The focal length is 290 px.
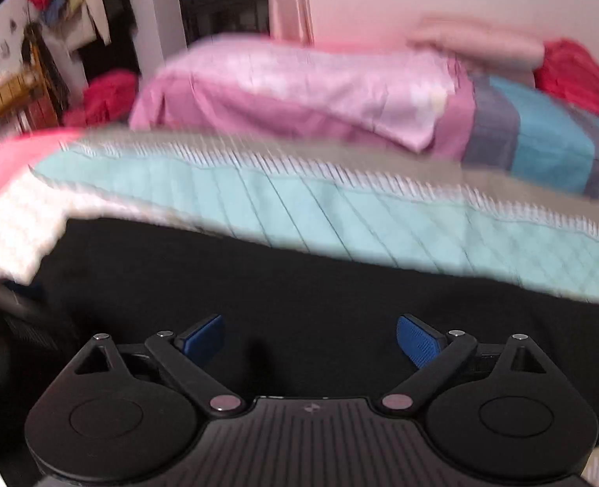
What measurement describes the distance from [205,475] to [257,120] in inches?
31.12

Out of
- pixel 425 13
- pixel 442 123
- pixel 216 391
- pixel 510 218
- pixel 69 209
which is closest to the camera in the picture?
pixel 216 391

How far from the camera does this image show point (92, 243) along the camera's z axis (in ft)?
0.76

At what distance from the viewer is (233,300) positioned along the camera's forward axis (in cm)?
18.7

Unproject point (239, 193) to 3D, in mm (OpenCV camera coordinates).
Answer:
(-54, -45, 259)

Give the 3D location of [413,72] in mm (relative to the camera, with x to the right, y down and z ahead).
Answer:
(301, -461, 648)

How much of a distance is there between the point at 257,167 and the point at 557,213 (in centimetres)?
30.4

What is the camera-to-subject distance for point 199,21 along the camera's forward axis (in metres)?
1.44

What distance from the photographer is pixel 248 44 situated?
0.91 metres

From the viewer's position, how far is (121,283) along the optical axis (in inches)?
7.90

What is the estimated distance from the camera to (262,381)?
0.15 meters

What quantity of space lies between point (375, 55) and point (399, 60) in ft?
0.33

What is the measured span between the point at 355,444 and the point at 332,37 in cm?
142.3

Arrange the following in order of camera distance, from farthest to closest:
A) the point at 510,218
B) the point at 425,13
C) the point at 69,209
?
1. the point at 425,13
2. the point at 69,209
3. the point at 510,218

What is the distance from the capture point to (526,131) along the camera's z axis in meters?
0.49

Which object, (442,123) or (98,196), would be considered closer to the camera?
(98,196)

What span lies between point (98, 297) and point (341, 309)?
0.19 m

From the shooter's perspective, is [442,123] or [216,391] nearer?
[216,391]

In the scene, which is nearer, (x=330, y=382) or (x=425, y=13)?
(x=330, y=382)

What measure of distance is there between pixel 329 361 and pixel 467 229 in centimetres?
14.7

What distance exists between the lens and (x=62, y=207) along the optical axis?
0.28 meters

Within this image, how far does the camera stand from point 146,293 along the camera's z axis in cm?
19.4

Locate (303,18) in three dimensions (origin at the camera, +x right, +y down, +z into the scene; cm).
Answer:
(0.7, -103.4, 105.9)
